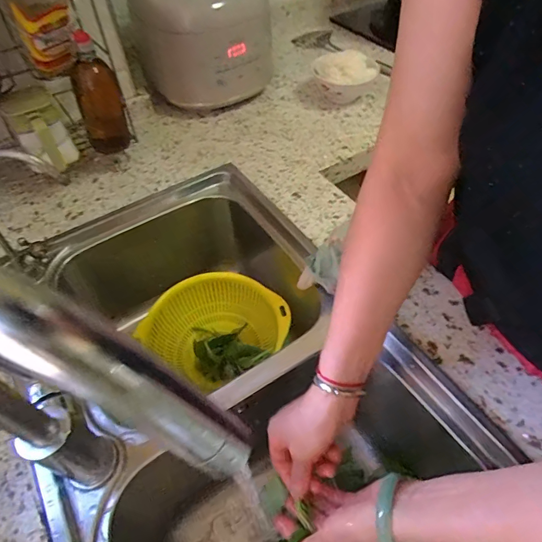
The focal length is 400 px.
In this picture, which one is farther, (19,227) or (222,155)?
(222,155)

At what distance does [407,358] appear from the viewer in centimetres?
46.8

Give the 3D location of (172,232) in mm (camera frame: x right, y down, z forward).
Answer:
(-166, -66, 675)

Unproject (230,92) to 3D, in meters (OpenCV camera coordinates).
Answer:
(-0.078, -0.344, 0.760)

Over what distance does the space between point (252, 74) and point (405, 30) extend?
557 millimetres

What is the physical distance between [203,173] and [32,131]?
10.02 inches

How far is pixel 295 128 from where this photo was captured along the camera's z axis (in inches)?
29.87

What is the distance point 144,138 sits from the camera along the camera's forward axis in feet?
2.460

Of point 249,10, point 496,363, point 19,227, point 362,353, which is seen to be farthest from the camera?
point 249,10

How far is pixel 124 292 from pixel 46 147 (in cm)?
25.5

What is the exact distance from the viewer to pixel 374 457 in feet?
1.899

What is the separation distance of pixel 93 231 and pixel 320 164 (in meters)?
0.380

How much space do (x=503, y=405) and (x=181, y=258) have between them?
51.9 centimetres

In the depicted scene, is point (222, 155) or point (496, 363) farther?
point (222, 155)

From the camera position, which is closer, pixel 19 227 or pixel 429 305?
pixel 429 305

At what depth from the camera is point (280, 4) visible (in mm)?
1037

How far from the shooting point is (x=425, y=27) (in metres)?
0.251

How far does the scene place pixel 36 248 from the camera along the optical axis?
520mm

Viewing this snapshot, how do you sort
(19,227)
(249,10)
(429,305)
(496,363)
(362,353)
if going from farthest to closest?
(249,10)
(19,227)
(429,305)
(496,363)
(362,353)

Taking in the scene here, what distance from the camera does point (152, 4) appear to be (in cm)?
66.9

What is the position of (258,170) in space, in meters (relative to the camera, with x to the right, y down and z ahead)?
(-0.022, -0.172, 0.680)

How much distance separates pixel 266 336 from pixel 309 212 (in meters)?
0.204

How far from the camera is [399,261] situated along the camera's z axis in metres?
0.364
